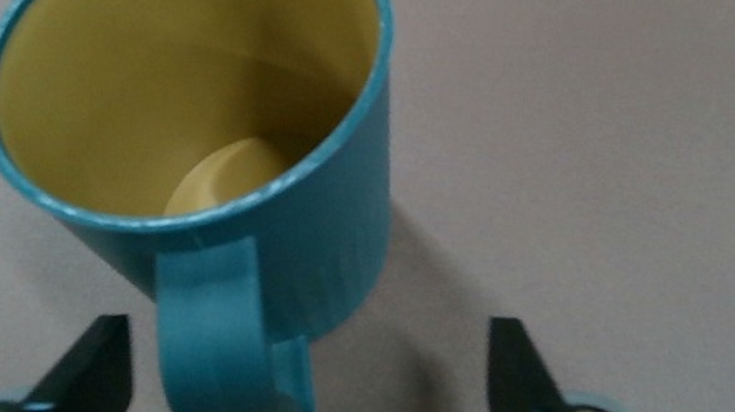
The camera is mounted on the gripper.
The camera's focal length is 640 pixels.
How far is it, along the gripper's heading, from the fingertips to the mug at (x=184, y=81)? Roughly 2.9 cm.
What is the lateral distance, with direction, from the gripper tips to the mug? Left by 3.8 cm.
